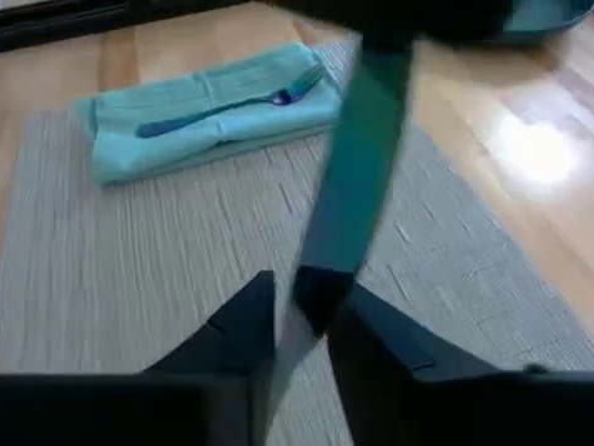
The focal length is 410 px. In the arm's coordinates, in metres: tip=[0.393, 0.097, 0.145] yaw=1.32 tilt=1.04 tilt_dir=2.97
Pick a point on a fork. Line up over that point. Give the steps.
Fork: pixel (230, 106)
Where the gripper would land: (324, 425)
Error right in the image ≈ -0.067 m
Error up in the image ≈ 0.269 m
Image right, in the arm's axes = (cos(yaw), sin(yaw)) = (cos(1.32), sin(1.32)) = (0.248, 0.969)
Image up, in the arm's axes = (-sin(yaw), cos(yaw)) = (-0.969, 0.248)
Move = error right × image right + error up × image up = -0.067 × (0.248, 0.969) + 0.269 × (-0.969, 0.248) = (-0.277, 0.002) m
New position = tip + move = (0.393, 0.097) + (-0.277, 0.002) = (0.116, 0.099) m
Distance to move = √((-0.277)² + 0.002²) = 0.277 m
Already lined up (within 0.02 m)? 0.277 ≥ 0.02, so no
